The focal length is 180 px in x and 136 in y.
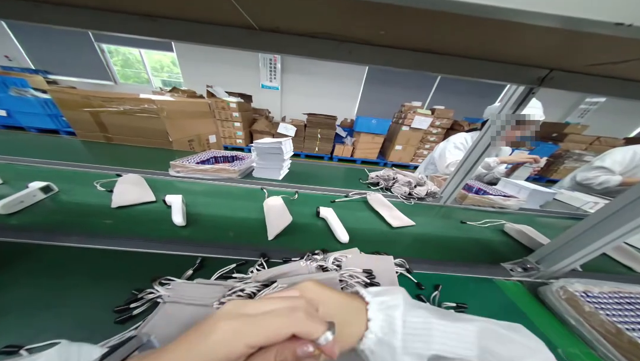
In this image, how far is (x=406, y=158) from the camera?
3.29 meters

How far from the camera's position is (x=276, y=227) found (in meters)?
0.40

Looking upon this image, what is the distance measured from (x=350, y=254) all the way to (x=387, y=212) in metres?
0.26

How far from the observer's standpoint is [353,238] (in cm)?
42.8

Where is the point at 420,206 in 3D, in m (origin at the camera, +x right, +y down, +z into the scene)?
(0.364, 0.124, 0.652)

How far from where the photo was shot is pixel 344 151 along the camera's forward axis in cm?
343.1

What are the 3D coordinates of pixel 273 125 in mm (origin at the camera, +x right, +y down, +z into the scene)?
(-781, -1218, 3247)

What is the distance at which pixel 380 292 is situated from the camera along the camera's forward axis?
0.18 metres

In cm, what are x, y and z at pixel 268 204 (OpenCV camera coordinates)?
(-13.1, 8.5, 47.5)

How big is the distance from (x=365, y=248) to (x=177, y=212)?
444mm

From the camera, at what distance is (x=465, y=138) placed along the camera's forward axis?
94.2 centimetres

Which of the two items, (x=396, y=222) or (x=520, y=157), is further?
(x=520, y=157)

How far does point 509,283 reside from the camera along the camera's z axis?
328mm

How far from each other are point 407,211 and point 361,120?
2731 millimetres

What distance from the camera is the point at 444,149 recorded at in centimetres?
101.8

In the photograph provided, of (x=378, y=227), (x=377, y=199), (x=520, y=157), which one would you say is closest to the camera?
(x=378, y=227)

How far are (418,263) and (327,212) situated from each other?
9.73 inches

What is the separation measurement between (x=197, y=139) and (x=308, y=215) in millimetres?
1081

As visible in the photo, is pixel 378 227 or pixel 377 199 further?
pixel 377 199

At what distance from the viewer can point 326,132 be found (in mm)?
3107

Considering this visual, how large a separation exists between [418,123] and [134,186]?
331.6 centimetres

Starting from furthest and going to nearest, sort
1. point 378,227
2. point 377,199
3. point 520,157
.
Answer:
point 520,157, point 377,199, point 378,227
